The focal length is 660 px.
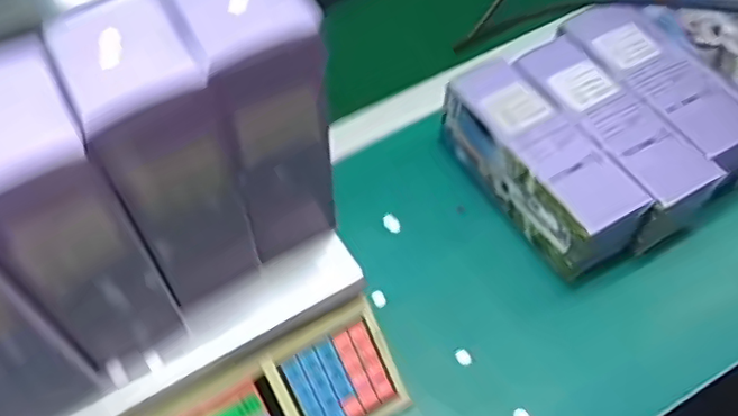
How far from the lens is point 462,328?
0.579 meters

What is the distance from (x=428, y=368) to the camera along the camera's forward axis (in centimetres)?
54.1

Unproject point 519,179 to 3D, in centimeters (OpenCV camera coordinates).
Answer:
(12.7, -2.4, 57.1)

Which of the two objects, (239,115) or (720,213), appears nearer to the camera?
(239,115)

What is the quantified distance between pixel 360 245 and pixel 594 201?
20.2cm

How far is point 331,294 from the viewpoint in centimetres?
47.9

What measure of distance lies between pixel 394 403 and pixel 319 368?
0.069 metres

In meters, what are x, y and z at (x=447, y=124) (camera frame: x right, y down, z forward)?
(0.073, -0.079, 0.635)

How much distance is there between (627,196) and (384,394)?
0.246 meters

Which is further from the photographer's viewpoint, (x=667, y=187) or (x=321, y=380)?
(x=667, y=187)

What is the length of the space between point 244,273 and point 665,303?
38.0 cm

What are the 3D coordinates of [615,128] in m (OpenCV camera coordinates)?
(0.206, -0.067, 0.575)

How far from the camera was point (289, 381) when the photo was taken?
473mm

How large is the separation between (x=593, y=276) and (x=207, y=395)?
0.345 meters

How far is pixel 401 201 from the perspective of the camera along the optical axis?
2.027ft

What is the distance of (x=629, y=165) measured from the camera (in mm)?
553

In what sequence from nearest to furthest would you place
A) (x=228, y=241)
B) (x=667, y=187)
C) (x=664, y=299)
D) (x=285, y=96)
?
(x=285, y=96) → (x=228, y=241) → (x=667, y=187) → (x=664, y=299)

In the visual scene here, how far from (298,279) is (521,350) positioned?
0.721 feet

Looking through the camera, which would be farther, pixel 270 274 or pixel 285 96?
pixel 270 274

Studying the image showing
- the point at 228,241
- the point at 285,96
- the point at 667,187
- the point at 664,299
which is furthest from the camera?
the point at 664,299

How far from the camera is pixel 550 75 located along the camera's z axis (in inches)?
23.96

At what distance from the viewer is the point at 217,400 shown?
45.7cm

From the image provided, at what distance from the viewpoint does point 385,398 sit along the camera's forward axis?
1.649ft
